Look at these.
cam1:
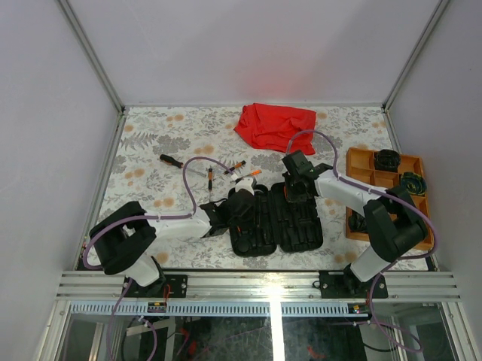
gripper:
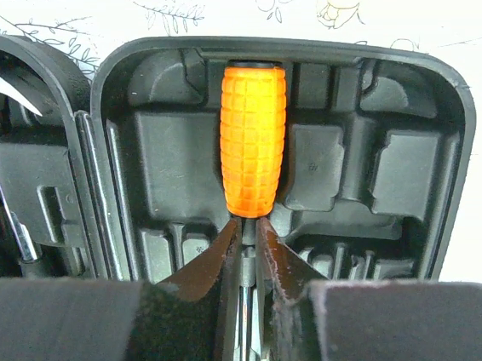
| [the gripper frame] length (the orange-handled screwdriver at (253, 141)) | 0.061 m. |
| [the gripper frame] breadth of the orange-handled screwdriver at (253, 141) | 0.026 m. |
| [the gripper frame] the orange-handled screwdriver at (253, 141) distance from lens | 0.127 m. |
